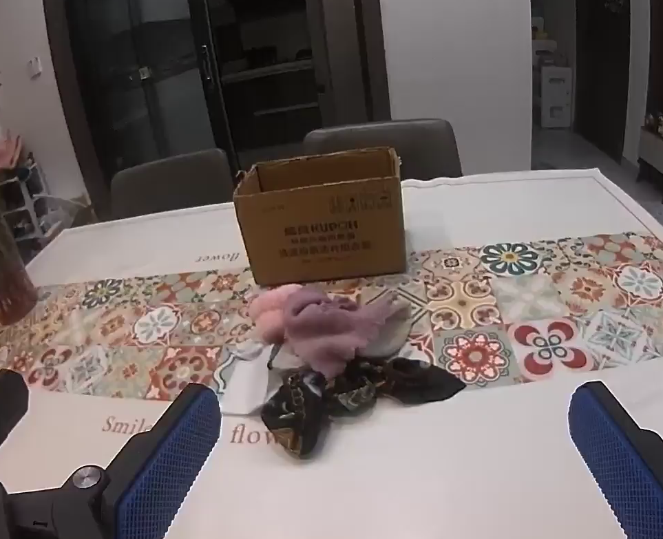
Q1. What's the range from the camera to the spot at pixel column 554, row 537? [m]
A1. I'd estimate 0.266 meters.

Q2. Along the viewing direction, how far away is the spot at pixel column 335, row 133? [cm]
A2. Maybe 97.7 centimeters.

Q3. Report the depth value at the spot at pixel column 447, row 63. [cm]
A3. Estimated at 146.7 centimeters.

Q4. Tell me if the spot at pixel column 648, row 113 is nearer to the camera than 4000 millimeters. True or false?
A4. true

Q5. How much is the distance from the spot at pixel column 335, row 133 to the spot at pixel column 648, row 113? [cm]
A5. That's roughly 237.6 centimeters.

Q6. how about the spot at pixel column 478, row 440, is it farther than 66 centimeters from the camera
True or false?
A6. false

